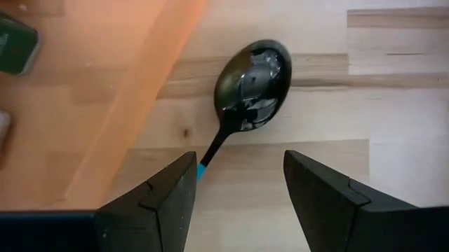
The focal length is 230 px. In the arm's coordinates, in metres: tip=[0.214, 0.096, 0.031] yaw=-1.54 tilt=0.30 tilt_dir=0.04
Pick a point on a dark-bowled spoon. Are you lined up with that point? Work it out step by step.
Dark-bowled spoon: pixel (249, 80)
Where the gripper would land: (240, 148)
Offset right in the picture ≈ 0.003 m
Offset up in the picture ≈ 0.043 m
Picture right, in the arm's axes = (cos(yaw), sin(yaw)) = (cos(-1.54), sin(-1.54)) = (0.031, -1.000)
Picture up, in the arm's axes = (-sin(yaw), cos(yaw)) = (1.000, 0.031)
Move = offset right · picture right + offset up · picture up = 0.003 · (0.031, -1.000) + 0.043 · (1.000, 0.031) = (0.043, -0.002) m
Target = tip + move = (0.214, 0.096) + (0.043, -0.002) = (0.257, 0.094) m
Distance to move = √(0.043² + (-0.002)²) = 0.043 m
Lined up (within 0.02 m)? 0.043 ≥ 0.02, so no
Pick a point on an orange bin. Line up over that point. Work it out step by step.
Orange bin: pixel (105, 84)
Where the gripper would land: (240, 148)
Offset right in the picture ≈ -0.089 m
Offset up in the picture ≈ 0.043 m
Picture right, in the arm's axes = (cos(yaw), sin(yaw)) = (cos(-1.54), sin(-1.54)) = (0.031, -1.000)
Picture up, in the arm's axes = (-sin(yaw), cos(yaw)) = (1.000, 0.031)
Move = offset right · picture right + offset up · picture up = -0.089 · (0.031, -1.000) + 0.043 · (1.000, 0.031) = (0.040, 0.090) m
Target = tip + move = (0.214, 0.096) + (0.040, 0.090) = (0.254, 0.186) m
Distance to move = √(0.040² + 0.090²) = 0.098 m
Lined up to begin with (within 0.02 m)? 0.098 ≥ 0.02, so no
